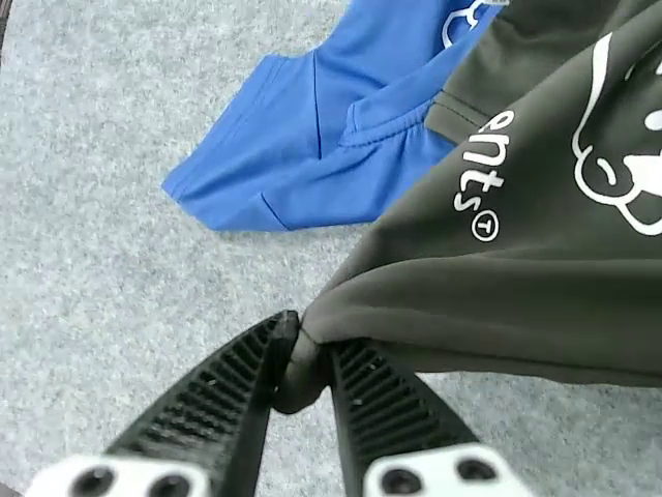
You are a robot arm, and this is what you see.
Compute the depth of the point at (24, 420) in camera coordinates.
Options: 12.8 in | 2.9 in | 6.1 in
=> 12.8 in
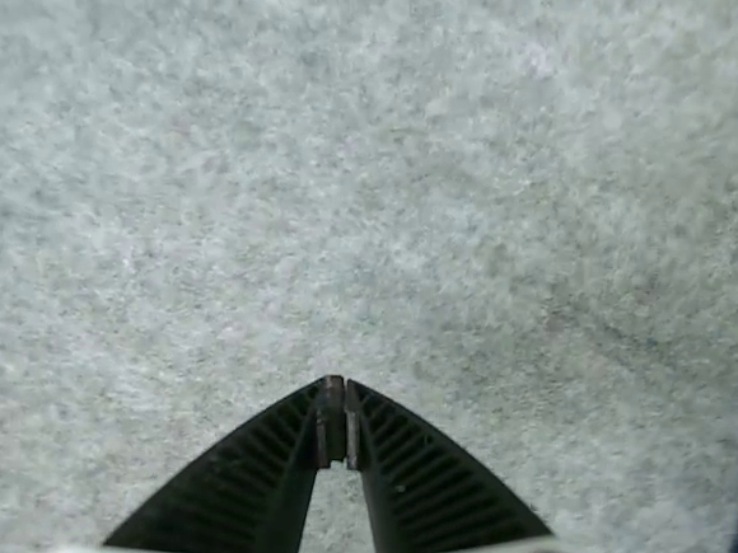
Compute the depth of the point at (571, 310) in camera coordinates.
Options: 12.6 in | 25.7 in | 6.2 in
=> 6.2 in
